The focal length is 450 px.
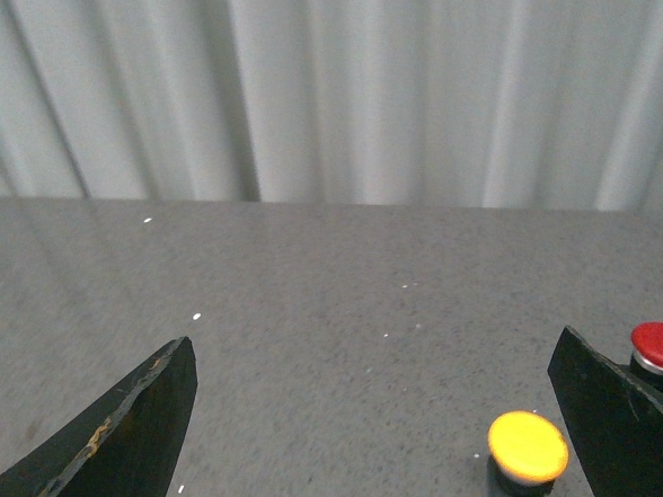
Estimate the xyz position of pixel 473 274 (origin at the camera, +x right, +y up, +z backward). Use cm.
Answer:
(15.1, -2.8, -48.1)

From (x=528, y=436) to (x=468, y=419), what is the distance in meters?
0.100

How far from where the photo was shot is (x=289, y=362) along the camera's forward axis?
38.8 cm

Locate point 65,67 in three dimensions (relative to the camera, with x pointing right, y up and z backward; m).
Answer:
(-0.365, 0.249, -0.610)

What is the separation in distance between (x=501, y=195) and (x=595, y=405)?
548 mm

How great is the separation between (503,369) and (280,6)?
0.461m

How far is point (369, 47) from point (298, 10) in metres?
0.097

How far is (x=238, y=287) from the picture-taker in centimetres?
48.9

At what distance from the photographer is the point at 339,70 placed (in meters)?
0.564

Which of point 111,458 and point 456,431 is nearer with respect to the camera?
point 111,458

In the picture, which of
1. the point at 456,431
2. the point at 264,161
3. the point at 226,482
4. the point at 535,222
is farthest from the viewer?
the point at 264,161

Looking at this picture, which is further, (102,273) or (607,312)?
(102,273)

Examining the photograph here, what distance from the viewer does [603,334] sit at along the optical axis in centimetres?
39.2

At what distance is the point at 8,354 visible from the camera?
1.384 ft

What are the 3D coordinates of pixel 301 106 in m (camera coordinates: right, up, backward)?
(-0.039, 0.187, -0.594)

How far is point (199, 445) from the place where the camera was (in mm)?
322

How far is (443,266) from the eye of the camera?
49.7 centimetres

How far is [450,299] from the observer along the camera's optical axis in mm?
447

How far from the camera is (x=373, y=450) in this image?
0.311 m

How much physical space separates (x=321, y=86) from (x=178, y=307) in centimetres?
32.9

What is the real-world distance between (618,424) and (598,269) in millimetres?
456

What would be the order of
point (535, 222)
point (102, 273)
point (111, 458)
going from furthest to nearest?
1. point (535, 222)
2. point (102, 273)
3. point (111, 458)

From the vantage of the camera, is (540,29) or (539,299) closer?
(539,299)
